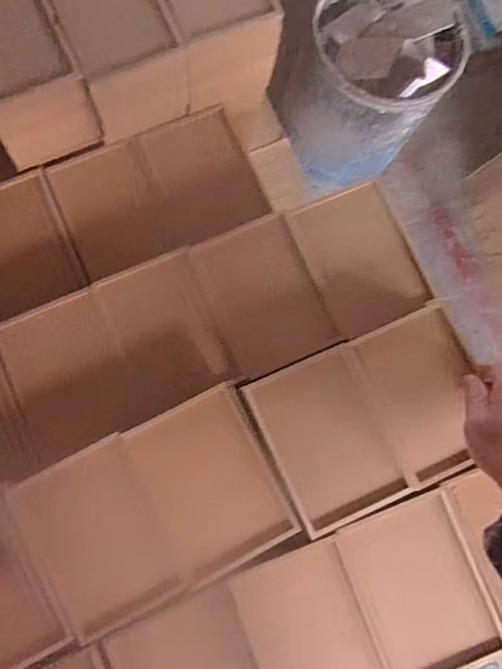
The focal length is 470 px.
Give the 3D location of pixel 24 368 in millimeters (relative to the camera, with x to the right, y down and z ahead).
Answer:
(-226, 34, 441)

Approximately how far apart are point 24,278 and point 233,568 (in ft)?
1.21

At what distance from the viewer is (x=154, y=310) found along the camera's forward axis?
1.602 feet

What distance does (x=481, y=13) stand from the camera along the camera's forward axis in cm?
122.4

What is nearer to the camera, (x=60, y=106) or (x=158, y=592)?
(x=158, y=592)

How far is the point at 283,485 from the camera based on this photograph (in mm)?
447

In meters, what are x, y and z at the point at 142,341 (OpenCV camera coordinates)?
(-0.116, 0.009, 0.482)

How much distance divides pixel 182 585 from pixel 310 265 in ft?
1.15

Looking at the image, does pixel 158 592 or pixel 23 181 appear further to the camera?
pixel 23 181

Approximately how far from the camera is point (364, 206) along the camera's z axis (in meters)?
0.55

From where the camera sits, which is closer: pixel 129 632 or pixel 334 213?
pixel 129 632

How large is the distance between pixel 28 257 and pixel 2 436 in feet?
0.64

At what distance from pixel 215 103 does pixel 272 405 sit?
0.35 metres

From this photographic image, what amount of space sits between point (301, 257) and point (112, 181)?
0.23 meters

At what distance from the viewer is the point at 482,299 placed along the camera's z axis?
1.28 meters

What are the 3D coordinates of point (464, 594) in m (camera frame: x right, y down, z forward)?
(0.200, 0.249, 0.464)

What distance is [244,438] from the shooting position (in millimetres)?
448

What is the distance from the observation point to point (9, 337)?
43.9 centimetres

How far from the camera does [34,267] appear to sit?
1.632ft

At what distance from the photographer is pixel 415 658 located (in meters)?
0.44

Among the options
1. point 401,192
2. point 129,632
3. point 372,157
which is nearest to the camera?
point 129,632

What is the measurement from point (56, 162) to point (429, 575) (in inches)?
22.91

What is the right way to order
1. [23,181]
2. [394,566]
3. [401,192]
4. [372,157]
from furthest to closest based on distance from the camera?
1. [401,192]
2. [372,157]
3. [23,181]
4. [394,566]
